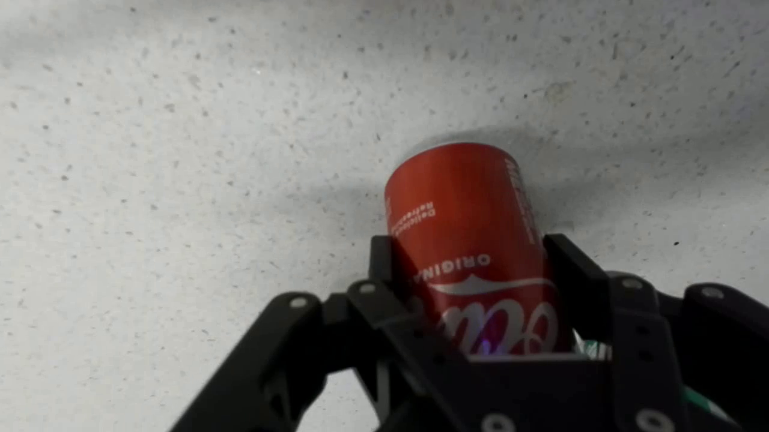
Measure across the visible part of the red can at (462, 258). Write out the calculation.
True span ≈ 4.7 cm
Edge pixels: (407, 276), (538, 235)
Span in pixels = √((538 - 407)² + (276 - 235)²) = 137 px
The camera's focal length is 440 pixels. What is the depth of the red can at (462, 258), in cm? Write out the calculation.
Depth = focal length · true span / span in pixels = 440 · 4.7 / 137 = 15.1 cm
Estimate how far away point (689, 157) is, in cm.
19.9
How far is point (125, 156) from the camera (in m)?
0.17
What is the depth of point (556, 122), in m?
0.18
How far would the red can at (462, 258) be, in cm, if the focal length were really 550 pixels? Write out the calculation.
Depth = focal length · true span / span in pixels = 550 · 4.7 / 137 = 18.9 cm
